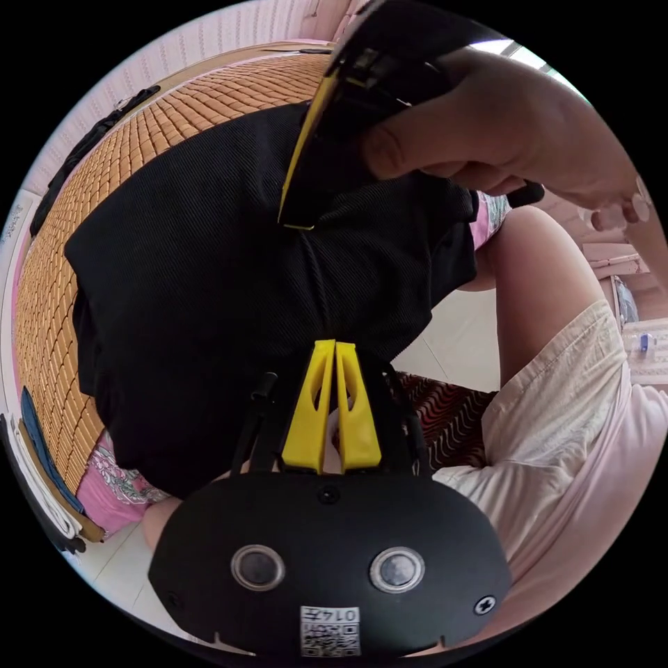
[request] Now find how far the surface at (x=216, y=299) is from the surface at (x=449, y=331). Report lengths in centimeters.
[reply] 87.8 cm.
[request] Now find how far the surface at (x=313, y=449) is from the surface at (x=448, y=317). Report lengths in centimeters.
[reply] 89.1 cm.
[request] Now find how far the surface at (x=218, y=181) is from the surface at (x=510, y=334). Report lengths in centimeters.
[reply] 39.6 cm.
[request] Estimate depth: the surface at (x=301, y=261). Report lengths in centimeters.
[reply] 14.0 cm.
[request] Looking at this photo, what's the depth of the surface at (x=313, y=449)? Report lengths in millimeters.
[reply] 63 mm.
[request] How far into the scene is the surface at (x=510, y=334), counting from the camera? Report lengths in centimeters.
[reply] 22.6 cm.
